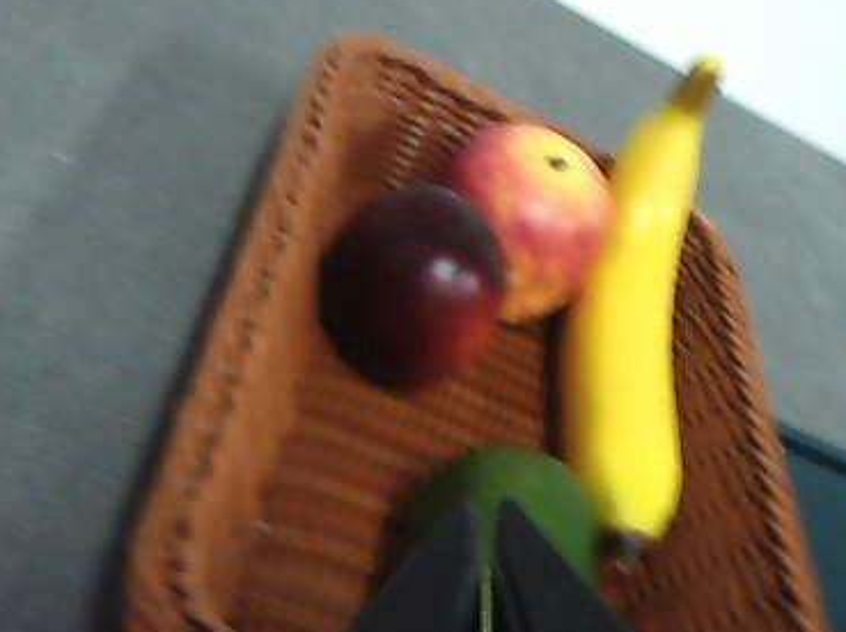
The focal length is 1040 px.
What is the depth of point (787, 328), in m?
0.58
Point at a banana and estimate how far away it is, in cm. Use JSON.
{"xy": [620, 417], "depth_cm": 35.6}
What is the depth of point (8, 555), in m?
0.26
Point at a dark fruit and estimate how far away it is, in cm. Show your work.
Pixel: (411, 280)
Opposite edges: (326, 329), (499, 243)
Size in pixels = sqrt((499 - 326)^2 + (329 - 243)^2) = 193 px
Real size: about 6.5 cm
Depth = focal length * real size / size in pixels = 1040 * 6.5 / 193 = 35.0 cm
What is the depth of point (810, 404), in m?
0.53
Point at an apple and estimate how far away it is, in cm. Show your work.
Pixel: (539, 188)
Opposite edges: (501, 123), (573, 295)
Size in pixels = sqrt((573 - 501)^2 + (295 - 123)^2) = 186 px
Real size: about 7.0 cm
Depth = focal length * real size / size in pixels = 1040 * 7.0 / 186 = 39.1 cm
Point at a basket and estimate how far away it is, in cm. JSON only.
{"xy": [290, 463], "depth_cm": 31.8}
